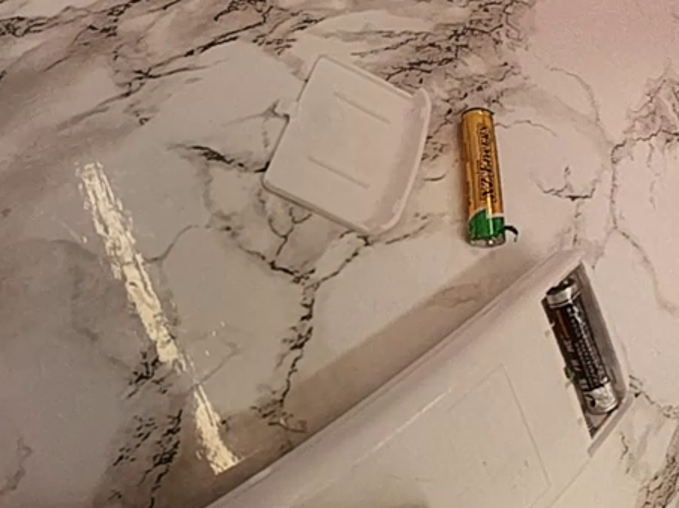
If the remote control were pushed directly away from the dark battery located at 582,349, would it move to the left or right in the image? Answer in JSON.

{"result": "left"}

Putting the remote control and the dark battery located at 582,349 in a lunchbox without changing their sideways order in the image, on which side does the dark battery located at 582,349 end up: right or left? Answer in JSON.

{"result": "right"}

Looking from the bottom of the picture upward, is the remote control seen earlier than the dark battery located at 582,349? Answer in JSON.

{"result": "yes"}

